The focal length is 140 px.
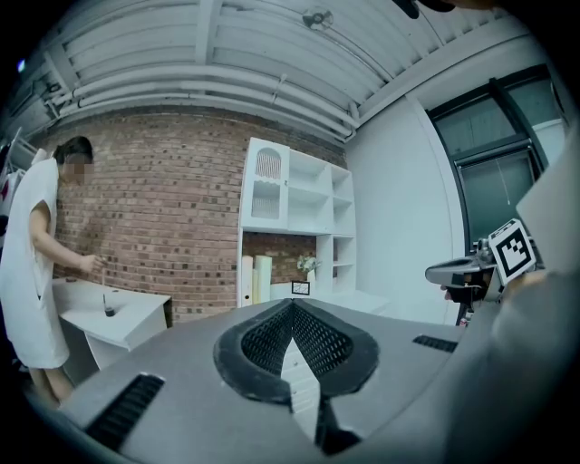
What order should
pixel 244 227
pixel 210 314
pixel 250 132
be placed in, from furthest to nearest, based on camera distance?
pixel 250 132, pixel 210 314, pixel 244 227

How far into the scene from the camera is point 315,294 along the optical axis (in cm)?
108.3

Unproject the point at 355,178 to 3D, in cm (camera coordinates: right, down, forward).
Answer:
(81.6, -67.2, 159.1)

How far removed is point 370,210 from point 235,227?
138.0 centimetres

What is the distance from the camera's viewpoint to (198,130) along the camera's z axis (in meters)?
0.971

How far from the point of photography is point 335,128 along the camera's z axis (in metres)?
1.356

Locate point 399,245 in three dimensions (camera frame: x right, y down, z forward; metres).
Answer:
(0.998, 0.132, 1.081)

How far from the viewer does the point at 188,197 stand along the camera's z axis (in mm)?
921

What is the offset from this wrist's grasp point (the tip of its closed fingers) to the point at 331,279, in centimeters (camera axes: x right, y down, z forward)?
(31.1, 33.8, 93.6)

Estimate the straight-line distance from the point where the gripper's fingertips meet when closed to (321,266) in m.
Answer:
1.131

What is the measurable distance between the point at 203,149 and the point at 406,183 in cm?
188.1

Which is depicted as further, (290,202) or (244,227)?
(290,202)

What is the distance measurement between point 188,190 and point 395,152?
196.6 cm

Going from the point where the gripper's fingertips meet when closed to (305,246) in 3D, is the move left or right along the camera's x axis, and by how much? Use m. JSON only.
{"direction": "right", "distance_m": 0.132}

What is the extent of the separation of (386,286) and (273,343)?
1487mm

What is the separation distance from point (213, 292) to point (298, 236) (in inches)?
34.62

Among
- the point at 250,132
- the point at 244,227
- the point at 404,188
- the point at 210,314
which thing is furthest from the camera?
the point at 250,132

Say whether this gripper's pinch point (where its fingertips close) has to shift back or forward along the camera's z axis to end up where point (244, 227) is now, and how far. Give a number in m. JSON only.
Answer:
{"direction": "forward", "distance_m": 0.711}

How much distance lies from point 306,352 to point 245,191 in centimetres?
85.1

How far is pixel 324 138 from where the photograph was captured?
163.1 cm

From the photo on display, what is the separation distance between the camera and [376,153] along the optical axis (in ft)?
4.312

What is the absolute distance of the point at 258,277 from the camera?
0.820 metres

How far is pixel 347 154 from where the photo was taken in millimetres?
1721

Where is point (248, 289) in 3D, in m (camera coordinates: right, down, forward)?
(-0.252, 0.347, 0.756)

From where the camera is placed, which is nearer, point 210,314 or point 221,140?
point 210,314

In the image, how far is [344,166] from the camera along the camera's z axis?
5.619 ft

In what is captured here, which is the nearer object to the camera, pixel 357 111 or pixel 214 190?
pixel 214 190
